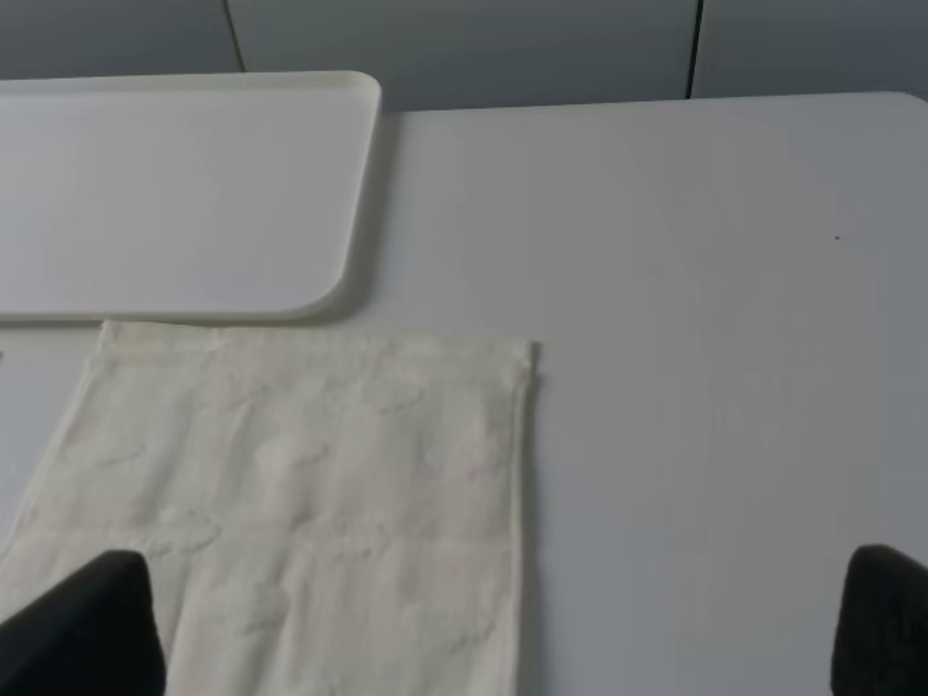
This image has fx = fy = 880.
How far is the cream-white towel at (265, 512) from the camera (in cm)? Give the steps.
Physical span ≈ 24.2 cm
Endpoints: (23, 502), (521, 524)
Span in the image = √((521 - 23)² + (524 - 502)²) = 498 px
Depth = focal length · physical span / span in the image = 880 · 24.2 / 498 = 42.8 cm
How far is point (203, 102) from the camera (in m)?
0.657
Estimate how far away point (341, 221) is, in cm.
56.4
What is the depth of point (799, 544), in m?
0.405
